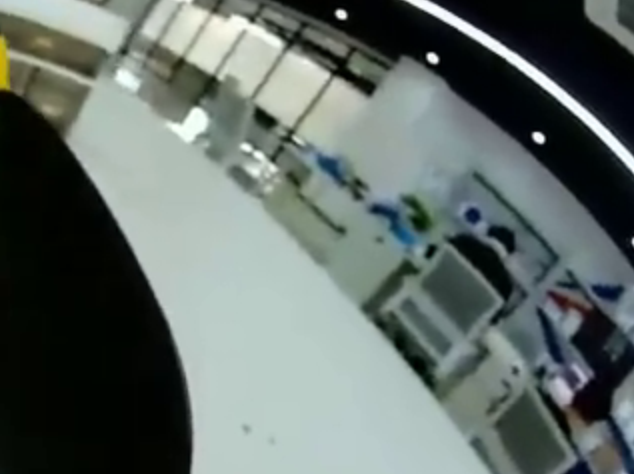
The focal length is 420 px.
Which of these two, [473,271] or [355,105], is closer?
[473,271]

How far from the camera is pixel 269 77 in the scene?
577.4 cm

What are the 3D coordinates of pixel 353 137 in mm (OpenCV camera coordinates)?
(504, -1275, 5338)

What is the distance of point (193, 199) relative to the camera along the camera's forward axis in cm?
85.1

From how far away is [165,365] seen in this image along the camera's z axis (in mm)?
105

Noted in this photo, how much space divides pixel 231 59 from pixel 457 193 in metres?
3.629

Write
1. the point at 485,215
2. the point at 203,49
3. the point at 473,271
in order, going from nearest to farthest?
1. the point at 473,271
2. the point at 485,215
3. the point at 203,49

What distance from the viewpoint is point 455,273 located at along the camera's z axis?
2.174 m

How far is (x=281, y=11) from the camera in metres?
5.598

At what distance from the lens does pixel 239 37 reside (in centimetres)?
578.7

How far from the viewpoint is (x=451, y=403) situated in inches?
94.43

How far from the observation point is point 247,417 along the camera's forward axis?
16.66 inches

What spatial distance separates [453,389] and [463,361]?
0.181m

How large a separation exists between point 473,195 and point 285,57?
3077mm

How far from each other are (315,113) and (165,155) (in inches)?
194.28

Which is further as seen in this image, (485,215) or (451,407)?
(485,215)

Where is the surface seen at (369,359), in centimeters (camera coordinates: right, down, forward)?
(10.6, 22.7, 79.2)
